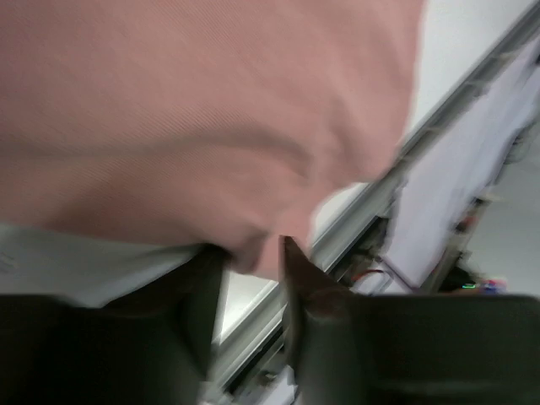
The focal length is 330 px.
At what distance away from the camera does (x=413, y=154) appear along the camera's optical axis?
31.4cm

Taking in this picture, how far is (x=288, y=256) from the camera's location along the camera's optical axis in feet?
0.369

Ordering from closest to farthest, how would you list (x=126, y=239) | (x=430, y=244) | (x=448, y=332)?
(x=448, y=332)
(x=126, y=239)
(x=430, y=244)

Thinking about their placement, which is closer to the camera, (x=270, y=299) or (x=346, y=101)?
(x=346, y=101)

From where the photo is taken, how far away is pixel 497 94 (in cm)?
42.1

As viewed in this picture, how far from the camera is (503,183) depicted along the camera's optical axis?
1054 mm

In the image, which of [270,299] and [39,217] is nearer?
[39,217]

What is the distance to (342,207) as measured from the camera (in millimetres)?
234

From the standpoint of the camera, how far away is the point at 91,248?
0.104 metres

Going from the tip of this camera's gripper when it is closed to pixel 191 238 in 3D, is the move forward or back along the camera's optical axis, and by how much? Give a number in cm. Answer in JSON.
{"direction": "back", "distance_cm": 2.5}

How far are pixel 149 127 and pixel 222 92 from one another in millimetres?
24

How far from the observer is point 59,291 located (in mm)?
103

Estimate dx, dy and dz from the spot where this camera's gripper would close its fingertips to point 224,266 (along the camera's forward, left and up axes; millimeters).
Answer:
(-2, 12, -10)

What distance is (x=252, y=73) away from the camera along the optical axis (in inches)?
4.01

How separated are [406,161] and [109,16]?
293mm

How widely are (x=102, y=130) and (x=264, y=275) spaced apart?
122 millimetres

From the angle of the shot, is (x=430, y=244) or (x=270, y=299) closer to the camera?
(x=270, y=299)

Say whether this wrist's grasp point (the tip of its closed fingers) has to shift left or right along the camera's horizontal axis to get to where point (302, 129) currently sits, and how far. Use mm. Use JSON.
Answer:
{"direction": "right", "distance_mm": 20}

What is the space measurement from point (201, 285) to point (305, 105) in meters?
0.072

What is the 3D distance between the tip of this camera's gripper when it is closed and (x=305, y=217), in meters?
0.047

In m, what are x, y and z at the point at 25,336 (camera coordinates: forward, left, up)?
(0.032, 0.024, -0.013)

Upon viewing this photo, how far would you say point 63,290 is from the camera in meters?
0.104

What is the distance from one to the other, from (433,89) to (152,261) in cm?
24.1

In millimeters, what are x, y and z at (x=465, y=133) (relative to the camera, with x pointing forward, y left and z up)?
(396, -244, 87)

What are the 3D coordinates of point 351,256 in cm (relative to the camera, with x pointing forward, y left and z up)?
(28.3, -7.5, -4.4)

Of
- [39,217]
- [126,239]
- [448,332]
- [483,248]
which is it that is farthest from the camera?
[483,248]

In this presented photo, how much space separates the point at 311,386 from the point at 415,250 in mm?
548
